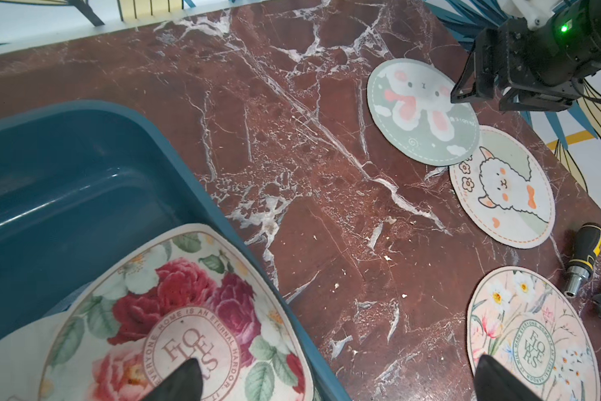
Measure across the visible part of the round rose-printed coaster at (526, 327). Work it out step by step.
True size: about 17.9 cm
Edge pixels: (469, 302), (599, 376)
Apparent size = sqrt((599 - 469)^2 + (376 - 302)^2) = 150 px
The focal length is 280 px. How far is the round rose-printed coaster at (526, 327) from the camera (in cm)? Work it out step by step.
Distance from the camera = focal length * true size / apparent size = 280 * 17.9 / 150 = 33.4 cm
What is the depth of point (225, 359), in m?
0.197
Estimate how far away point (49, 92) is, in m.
0.264
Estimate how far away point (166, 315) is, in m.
0.198
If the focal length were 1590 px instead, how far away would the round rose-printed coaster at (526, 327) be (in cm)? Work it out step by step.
Distance from the camera = focal length * true size / apparent size = 1590 * 17.9 / 150 = 189.7 cm
